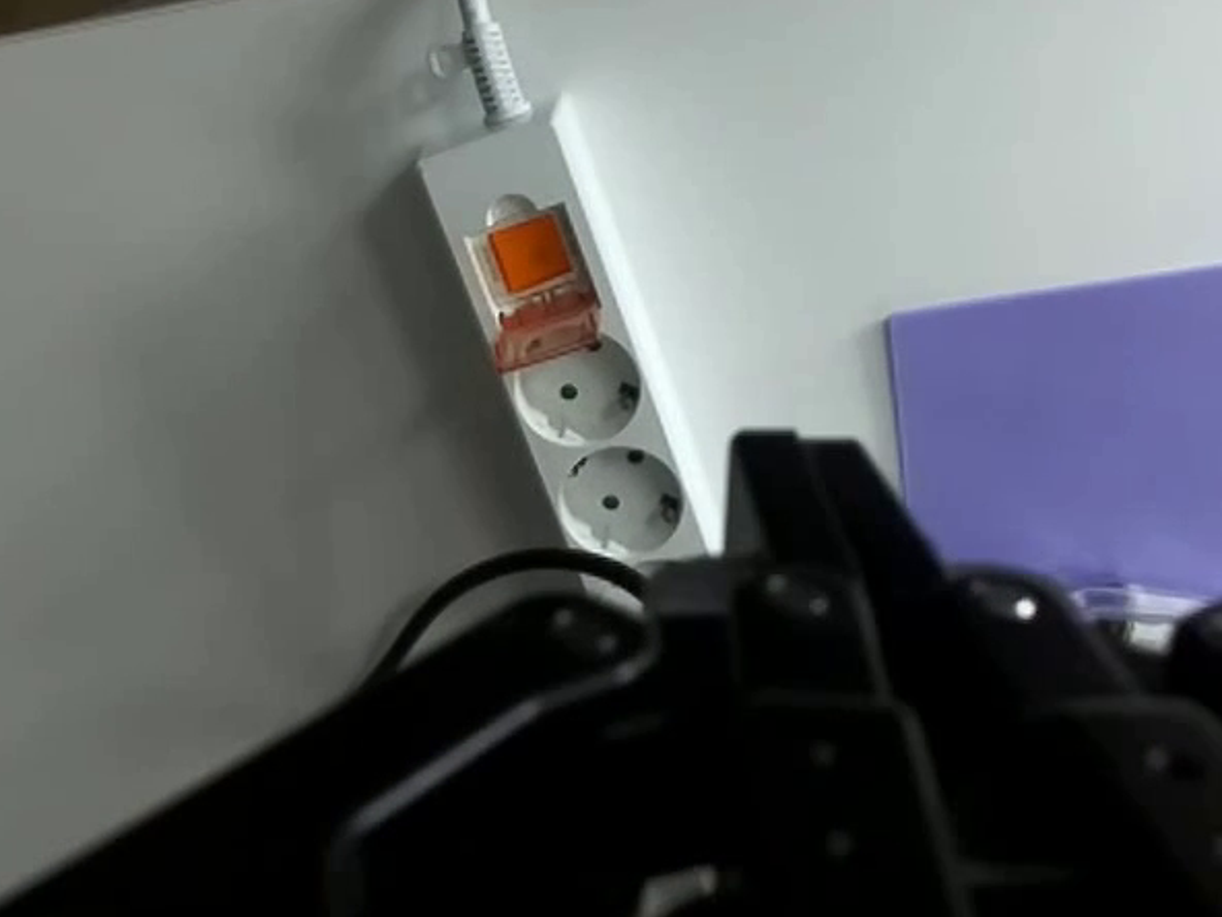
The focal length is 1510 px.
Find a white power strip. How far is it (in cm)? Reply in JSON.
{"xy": [533, 242], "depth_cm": 47.3}
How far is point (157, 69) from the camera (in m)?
0.50
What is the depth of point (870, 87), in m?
0.48
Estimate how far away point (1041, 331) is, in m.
0.50
